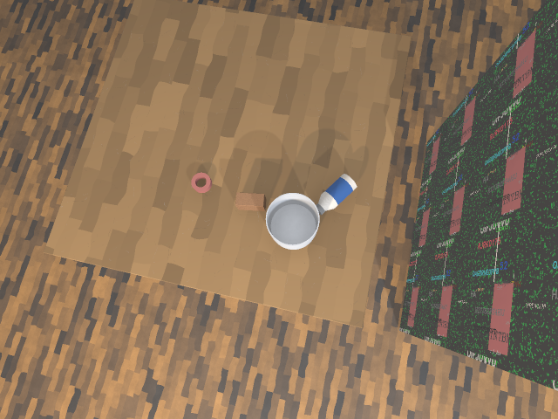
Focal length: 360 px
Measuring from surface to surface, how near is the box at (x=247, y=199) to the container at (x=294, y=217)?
Around 2.2 cm
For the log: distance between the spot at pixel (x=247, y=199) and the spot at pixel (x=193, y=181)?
Around 17.6 cm
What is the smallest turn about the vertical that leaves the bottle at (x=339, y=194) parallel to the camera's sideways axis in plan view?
Around 43°
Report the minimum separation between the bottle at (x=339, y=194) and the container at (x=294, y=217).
Around 0.8 cm
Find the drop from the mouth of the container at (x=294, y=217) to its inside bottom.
Around 10.0 cm
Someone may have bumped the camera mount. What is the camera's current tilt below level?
Around 77°
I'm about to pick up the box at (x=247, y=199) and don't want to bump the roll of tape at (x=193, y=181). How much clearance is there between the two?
Around 9.0 cm
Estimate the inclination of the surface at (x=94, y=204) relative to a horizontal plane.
Around 0°
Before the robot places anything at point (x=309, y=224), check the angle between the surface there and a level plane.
Around 1°
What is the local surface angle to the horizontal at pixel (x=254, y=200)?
Around 0°
